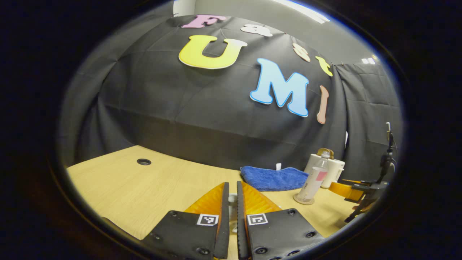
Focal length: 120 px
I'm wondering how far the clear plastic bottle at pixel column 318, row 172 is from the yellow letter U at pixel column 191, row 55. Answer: 78.7 centimetres
